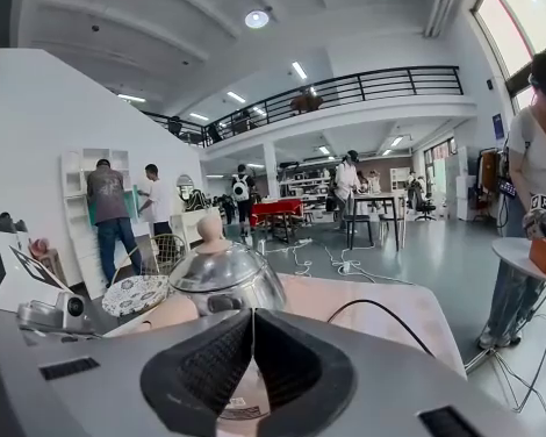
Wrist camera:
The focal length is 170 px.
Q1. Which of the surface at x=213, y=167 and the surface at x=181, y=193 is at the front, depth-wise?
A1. The surface at x=181, y=193

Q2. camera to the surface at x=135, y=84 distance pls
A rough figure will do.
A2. 3.6 m

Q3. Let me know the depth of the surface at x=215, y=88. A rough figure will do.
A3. 4.4 m

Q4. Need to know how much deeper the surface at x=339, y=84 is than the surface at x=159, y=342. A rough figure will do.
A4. 3.5 m

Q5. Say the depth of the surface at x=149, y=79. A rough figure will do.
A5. 3.7 m

